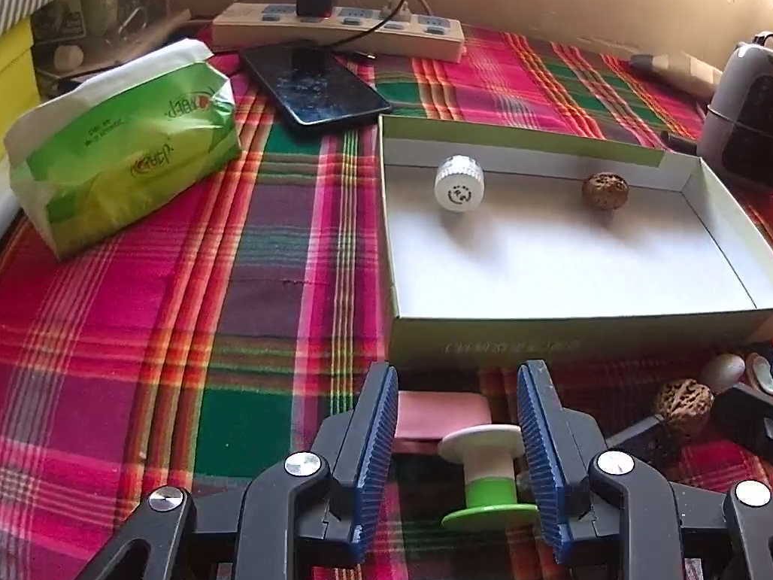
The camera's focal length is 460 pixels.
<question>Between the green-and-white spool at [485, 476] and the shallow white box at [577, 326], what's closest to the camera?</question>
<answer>The green-and-white spool</answer>
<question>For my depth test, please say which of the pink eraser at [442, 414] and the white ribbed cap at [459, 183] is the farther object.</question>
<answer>The white ribbed cap</answer>
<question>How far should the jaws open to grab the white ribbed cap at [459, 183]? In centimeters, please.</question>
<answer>About 3 cm</answer>
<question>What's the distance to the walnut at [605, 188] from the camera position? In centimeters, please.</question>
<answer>About 27 cm</answer>
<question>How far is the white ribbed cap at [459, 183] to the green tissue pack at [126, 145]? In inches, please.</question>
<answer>About 7 in</answer>
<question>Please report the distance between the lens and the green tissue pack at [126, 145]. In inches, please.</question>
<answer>About 8 in</answer>
